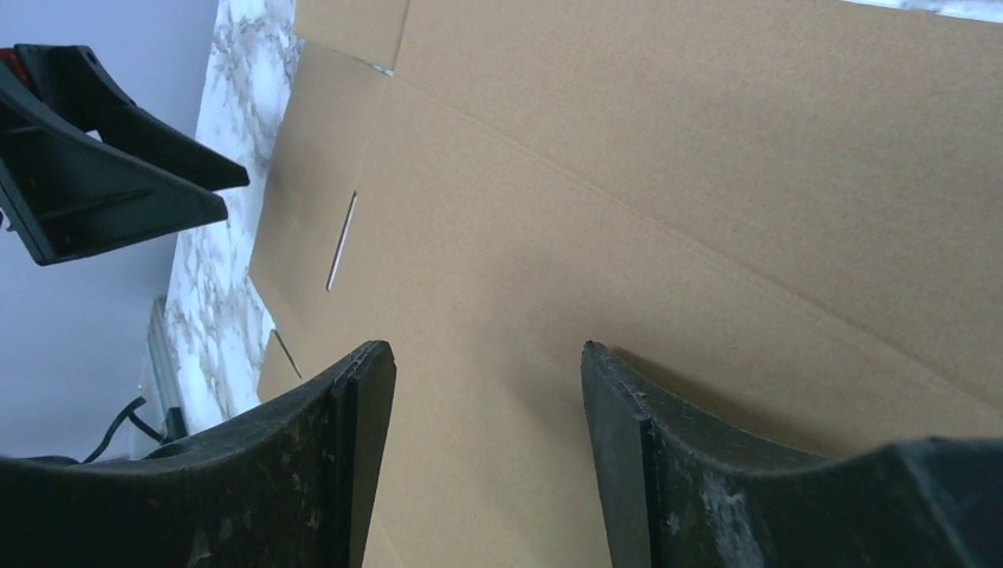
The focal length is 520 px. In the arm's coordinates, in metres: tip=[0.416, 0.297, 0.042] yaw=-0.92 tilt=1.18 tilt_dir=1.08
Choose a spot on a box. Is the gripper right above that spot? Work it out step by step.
Box: pixel (677, 180)
Spot straight below the gripper: (549, 352)
Offset right in the picture ≈ 0.050 m
Offset up in the picture ≈ 0.045 m
Picture right, in the arm's axes = (cos(yaw), sin(yaw)) = (cos(-0.92), sin(-0.92)) = (0.606, -0.796)
Picture up, in the arm's axes = (-sin(yaw), cos(yaw)) = (0.796, 0.606)
Move = offset right * picture right + offset up * picture up = 0.050 * (0.606, -0.796) + 0.045 * (0.796, 0.606) = (0.066, -0.013) m
Target = tip + move = (0.416, 0.297) + (0.066, -0.013) = (0.482, 0.284) m
Distance to move = sqrt(0.066^2 + (-0.013)^2) = 0.067 m
Lined up (within 0.02 m)? 0.067 >= 0.02, so no
